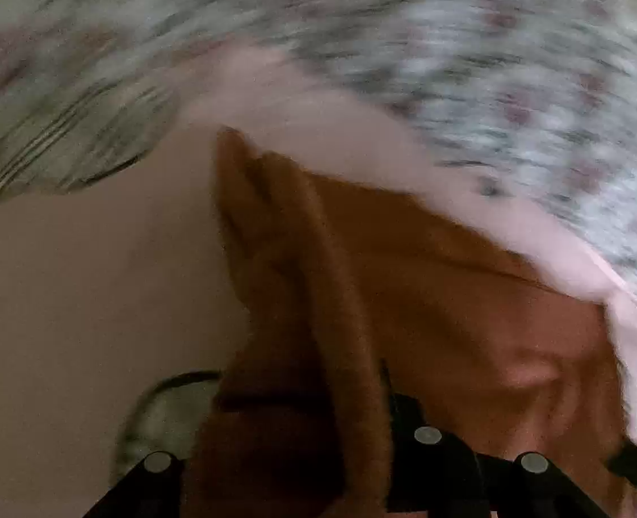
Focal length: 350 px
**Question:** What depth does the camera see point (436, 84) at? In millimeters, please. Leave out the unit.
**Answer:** 351

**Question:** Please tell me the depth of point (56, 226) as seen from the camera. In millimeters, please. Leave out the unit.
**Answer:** 201

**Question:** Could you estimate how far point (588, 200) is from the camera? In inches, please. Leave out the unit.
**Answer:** 14.3

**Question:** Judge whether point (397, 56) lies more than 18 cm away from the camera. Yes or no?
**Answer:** Yes.

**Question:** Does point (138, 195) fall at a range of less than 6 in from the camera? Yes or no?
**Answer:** No.

